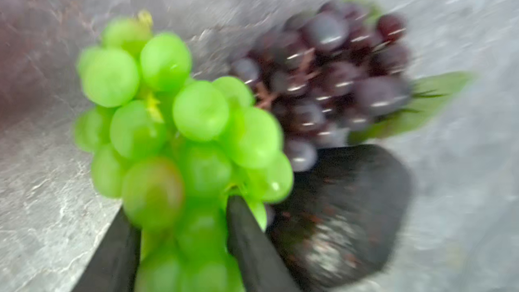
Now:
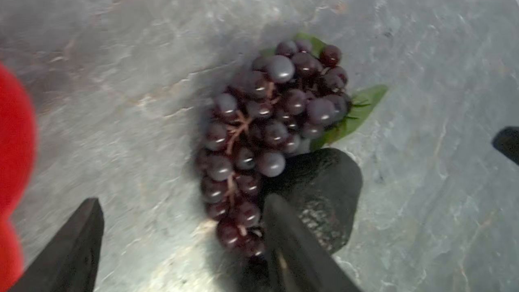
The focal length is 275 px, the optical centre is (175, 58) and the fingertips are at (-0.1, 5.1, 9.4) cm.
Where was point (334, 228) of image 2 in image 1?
[369, 249]
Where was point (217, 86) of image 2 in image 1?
[236, 49]
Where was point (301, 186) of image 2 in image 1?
[333, 189]
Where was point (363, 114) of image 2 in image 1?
[430, 106]
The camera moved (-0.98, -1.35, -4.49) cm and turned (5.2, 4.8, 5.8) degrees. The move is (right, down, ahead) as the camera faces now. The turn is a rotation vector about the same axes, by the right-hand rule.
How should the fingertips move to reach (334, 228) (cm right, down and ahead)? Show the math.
Same point in image 1: (369, 249)
Lens distortion: small
Without the rotation = (369, 249) rotated by (-5.2, -4.8, -5.8) degrees = (367, 255)
Parallax in x = 367 - 334 = 33 px
Pixels from centre = 367 - 175 = 192 px
Depth = (focal length * move right - pixels from centre * move ahead) / parallax = (275 * (-0.98) - 192 * (-4.49)) / 33 = (-269.5 - (-862.08)) / 33 = 592.58 / 33 = 18.0 cm
Right of the camera: about 10.5 cm
Down from the camera: about 10.5 cm
Offset = (right, down, depth) - fingertips = (10.5, 10.5, 18.0) - (-0.1, 5.1, 9.4) = (10.6, 5.4, 8.6) cm
Would the fingertips close on that exact spot? no
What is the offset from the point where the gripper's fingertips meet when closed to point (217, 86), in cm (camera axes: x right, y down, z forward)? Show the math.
Same point in image 1: (236, 49)
Lens distortion: small, but non-square pixels can throw off triangulation
Estimated depth: about 23.5 cm
Right of the camera: about 3.6 cm
Down from the camera: about 2.2 cm
Offset = (right, down, depth) - fingertips = (3.6, 2.2, 23.5) - (-0.1, 5.1, 9.4) = (3.7, -2.9, 14.1) cm
Would the fingertips close on that exact spot? no
